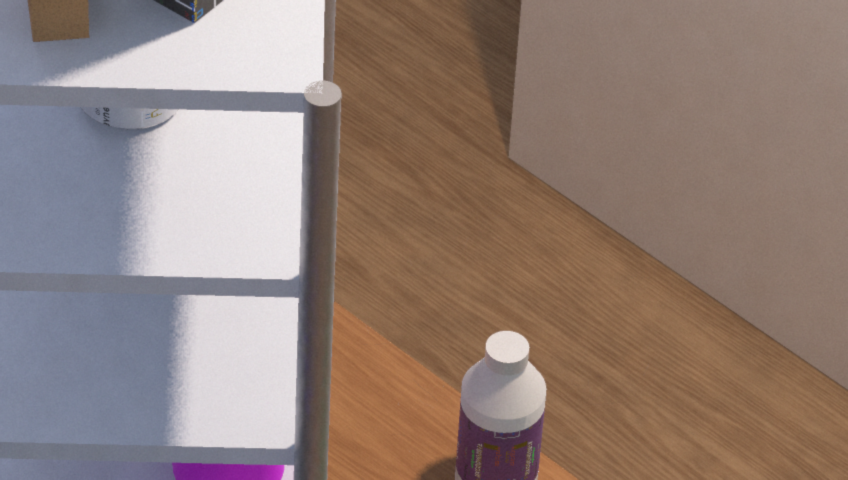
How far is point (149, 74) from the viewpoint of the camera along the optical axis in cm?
201.3

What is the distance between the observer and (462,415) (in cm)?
255.6

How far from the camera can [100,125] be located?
2.20 meters

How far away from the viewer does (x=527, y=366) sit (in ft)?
8.31

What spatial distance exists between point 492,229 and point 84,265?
75.46 inches

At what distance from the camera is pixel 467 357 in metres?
3.87

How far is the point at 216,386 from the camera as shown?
88.59 inches

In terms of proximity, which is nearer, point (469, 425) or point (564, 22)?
point (469, 425)

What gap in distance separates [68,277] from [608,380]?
1.80m

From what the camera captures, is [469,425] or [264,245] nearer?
[264,245]

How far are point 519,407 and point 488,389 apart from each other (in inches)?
0.98

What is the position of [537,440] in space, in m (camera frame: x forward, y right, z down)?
(2.566, 0.080, 0.140)

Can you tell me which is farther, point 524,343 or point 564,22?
point 564,22

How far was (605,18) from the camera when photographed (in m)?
3.83

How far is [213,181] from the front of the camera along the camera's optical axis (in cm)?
216.6

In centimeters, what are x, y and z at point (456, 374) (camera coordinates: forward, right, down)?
(385.6, 3.4, 14.2)

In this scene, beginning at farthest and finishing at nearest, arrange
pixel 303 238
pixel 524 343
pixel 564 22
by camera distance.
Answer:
pixel 564 22, pixel 524 343, pixel 303 238

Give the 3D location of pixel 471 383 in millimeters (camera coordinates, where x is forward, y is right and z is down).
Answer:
(2539, 33, 99)

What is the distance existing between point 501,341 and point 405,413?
160 millimetres

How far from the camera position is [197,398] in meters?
2.24

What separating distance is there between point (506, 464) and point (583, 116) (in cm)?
141.8

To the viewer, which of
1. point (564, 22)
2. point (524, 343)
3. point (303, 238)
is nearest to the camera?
point (303, 238)

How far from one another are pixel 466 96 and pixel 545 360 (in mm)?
413
